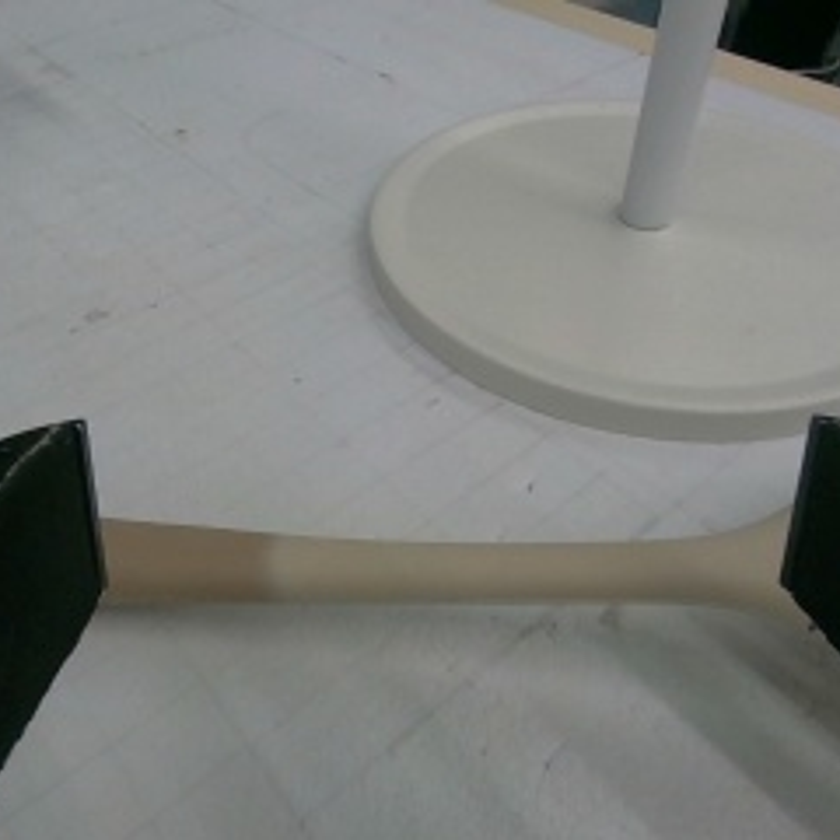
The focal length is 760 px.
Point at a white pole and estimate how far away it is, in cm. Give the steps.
Location: (684, 61)
Edge pixels: (641, 106), (696, 118)
Apparent span = √((696 - 641)² + (118 - 106)²) = 56 px
True span ≈ 1.8 cm
Distance = focal length × true span / apparent span = 760 × 1.8 / 56 = 24.4 cm
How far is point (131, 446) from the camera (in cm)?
22.2
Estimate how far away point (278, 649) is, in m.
0.174
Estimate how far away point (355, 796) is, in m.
0.150
